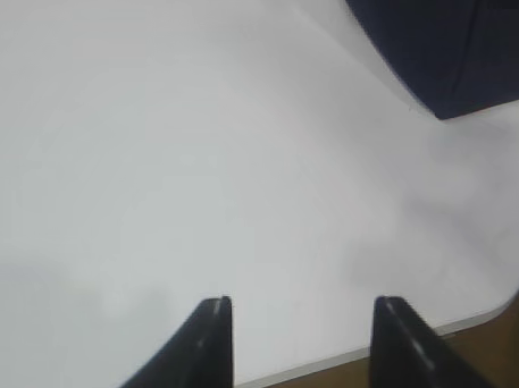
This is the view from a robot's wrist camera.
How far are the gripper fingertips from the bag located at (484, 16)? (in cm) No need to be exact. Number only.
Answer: 31
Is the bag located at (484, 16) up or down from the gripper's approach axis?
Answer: up
